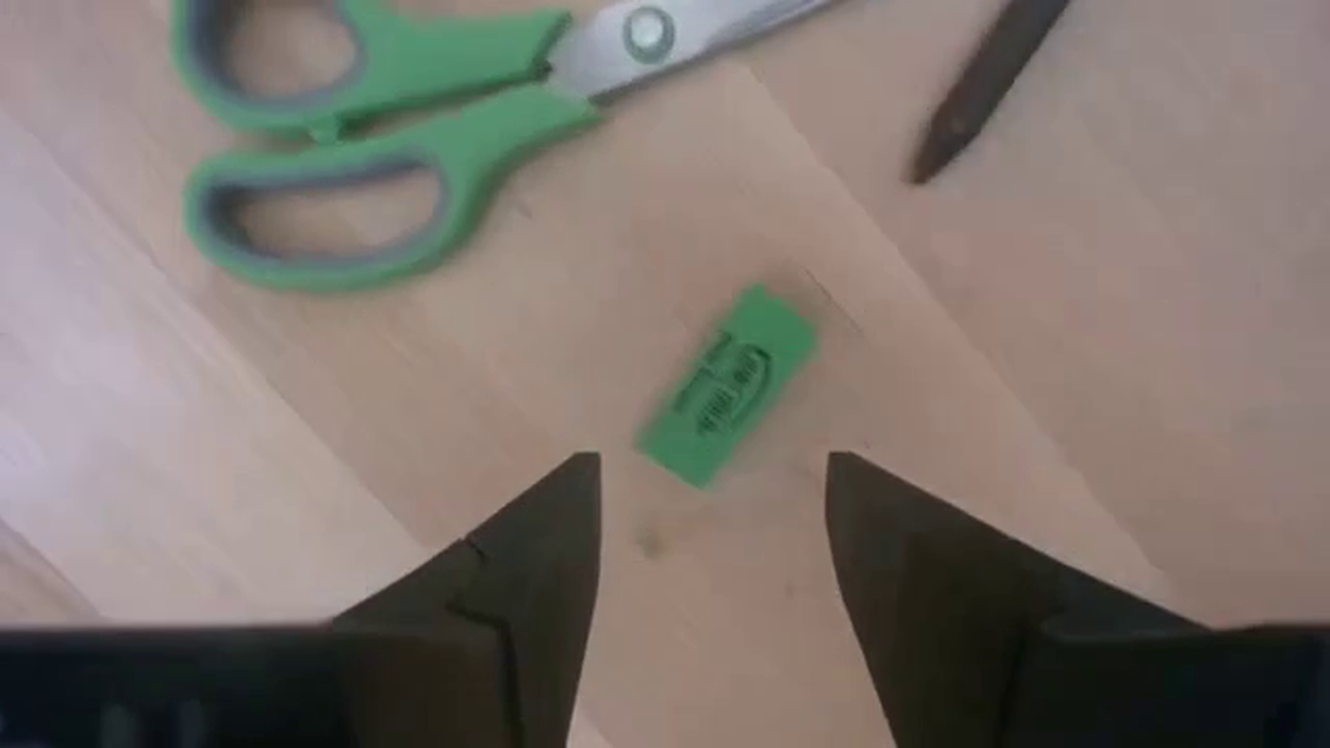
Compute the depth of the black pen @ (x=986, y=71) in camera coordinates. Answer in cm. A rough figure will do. 13 cm
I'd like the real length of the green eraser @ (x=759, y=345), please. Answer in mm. 48 mm
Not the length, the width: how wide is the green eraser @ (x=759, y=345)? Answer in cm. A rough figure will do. 2 cm
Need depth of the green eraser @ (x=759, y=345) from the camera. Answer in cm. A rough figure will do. 15 cm
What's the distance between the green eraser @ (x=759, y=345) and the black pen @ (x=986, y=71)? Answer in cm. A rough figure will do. 7 cm
